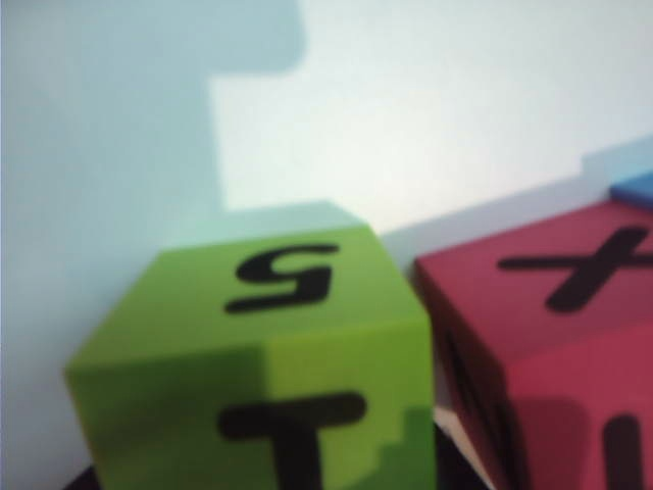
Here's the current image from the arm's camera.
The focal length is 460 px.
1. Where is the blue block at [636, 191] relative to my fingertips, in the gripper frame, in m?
0.078 right / 0.038 up / 0.036 forward
